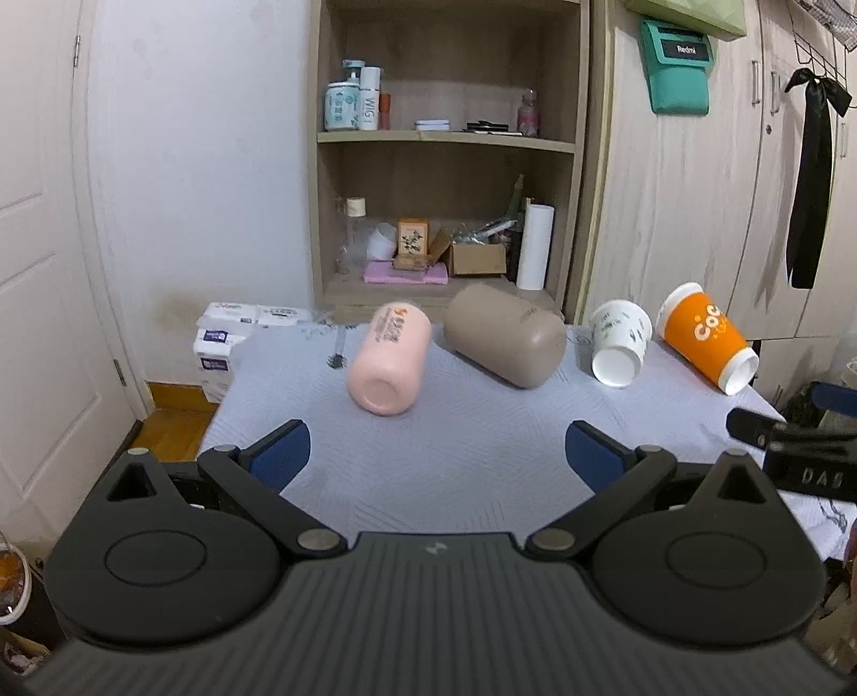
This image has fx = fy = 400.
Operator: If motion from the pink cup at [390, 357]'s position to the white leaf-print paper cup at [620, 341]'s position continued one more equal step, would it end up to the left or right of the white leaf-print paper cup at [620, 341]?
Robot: Right.
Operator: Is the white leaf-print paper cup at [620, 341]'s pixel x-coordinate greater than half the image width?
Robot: Yes.
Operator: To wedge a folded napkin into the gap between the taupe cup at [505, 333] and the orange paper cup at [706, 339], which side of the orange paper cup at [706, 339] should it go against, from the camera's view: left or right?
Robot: Left.
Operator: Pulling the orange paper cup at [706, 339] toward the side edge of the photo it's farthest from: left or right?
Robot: Left.
